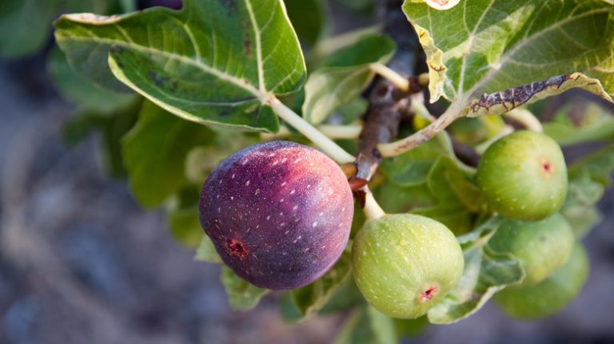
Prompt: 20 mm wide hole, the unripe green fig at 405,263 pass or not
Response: no

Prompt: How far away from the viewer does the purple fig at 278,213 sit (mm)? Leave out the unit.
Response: 300

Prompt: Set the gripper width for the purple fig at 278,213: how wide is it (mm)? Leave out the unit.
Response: 47

